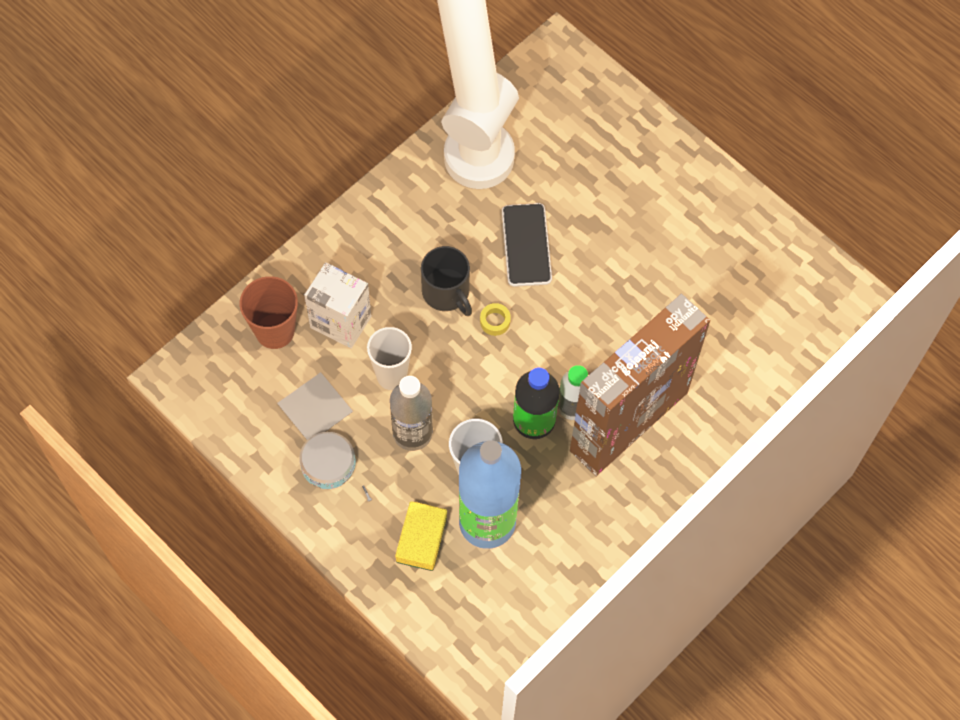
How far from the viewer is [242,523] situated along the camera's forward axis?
3501mm

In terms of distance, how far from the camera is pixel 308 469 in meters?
2.740

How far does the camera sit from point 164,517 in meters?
3.504

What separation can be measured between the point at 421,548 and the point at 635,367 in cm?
43.8

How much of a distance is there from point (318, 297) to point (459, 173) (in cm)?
36.0

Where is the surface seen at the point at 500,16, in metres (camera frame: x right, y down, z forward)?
(0.046, -0.766, 3.978)

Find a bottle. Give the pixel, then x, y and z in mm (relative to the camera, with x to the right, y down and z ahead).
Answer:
(411, 414), at (-102, 81, 2663)

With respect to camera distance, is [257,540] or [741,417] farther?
[257,540]

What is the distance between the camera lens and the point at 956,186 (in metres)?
3.820

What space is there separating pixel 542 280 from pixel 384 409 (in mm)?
337

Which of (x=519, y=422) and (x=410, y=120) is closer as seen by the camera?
(x=519, y=422)

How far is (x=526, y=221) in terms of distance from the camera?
2.945 metres

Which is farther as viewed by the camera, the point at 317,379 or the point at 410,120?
the point at 410,120

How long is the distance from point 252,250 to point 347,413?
1.014 meters

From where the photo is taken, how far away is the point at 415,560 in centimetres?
268.5

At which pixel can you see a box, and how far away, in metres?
[637,384], 2.537 metres

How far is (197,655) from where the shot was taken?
3328mm

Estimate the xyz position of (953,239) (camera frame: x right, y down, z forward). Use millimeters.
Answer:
(642, -163, 2422)

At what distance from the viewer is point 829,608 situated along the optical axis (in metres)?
3.447
